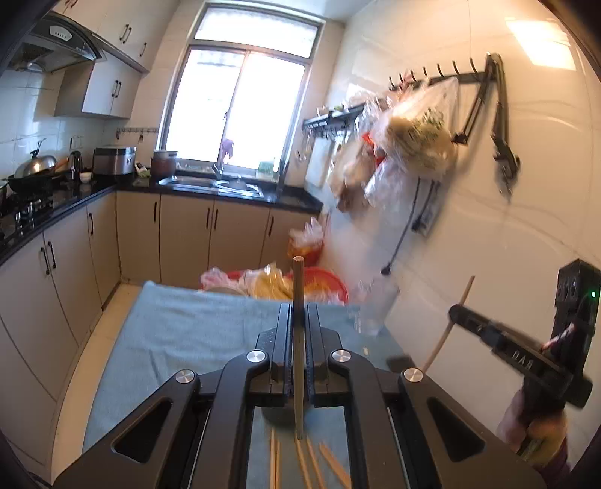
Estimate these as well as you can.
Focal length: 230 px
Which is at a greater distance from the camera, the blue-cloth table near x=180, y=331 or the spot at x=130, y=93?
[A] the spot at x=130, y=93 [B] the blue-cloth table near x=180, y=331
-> [A]
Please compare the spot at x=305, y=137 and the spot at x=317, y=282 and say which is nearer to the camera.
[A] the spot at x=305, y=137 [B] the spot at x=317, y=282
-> [B]
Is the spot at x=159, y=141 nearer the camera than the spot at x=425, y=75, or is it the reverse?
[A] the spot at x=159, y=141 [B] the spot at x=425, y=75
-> [B]
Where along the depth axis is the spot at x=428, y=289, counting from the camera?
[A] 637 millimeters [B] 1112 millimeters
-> [A]
